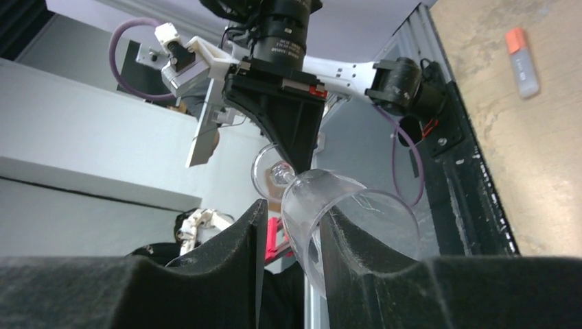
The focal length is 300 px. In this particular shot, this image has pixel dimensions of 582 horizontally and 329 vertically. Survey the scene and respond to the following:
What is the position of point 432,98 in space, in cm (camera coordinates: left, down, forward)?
(-24.2, -12.7, 53.0)

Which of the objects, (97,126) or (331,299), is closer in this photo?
(331,299)

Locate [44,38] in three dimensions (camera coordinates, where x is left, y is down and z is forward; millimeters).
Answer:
(2281, -1185, 2669)

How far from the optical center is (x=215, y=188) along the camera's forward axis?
2.566 m

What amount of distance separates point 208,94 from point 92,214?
1905 mm

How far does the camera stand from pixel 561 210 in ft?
1.150

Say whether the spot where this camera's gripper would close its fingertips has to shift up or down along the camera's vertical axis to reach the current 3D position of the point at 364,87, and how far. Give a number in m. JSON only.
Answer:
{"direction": "up", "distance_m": 0.155}

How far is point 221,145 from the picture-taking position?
274.2 cm

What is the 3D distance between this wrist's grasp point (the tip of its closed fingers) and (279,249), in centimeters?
92.3

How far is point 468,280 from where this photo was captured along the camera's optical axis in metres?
0.033

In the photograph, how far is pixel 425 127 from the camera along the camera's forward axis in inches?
22.44

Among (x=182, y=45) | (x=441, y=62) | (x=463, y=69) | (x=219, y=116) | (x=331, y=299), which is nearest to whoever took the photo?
(x=331, y=299)

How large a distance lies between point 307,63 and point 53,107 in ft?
8.367

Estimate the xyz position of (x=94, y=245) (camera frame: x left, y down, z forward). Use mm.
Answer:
(1581, 598, 2304)

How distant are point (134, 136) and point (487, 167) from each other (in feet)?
8.469

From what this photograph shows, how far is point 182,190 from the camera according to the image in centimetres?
243.9

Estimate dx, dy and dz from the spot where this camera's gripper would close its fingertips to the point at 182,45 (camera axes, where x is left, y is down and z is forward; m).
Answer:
(0.101, -0.127, 0.117)

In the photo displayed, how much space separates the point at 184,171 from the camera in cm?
250.9

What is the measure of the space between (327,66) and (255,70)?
0.296m

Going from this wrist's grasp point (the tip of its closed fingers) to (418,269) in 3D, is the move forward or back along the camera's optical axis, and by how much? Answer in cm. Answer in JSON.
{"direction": "back", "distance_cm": 11.3}

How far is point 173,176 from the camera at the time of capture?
2.451m

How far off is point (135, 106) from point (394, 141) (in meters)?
2.522

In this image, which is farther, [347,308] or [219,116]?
[219,116]

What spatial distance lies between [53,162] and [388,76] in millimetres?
2505

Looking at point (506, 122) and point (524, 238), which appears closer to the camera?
point (524, 238)

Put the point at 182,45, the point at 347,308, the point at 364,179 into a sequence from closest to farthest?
the point at 347,308 → the point at 182,45 → the point at 364,179

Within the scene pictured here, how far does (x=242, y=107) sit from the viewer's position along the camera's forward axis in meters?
0.311
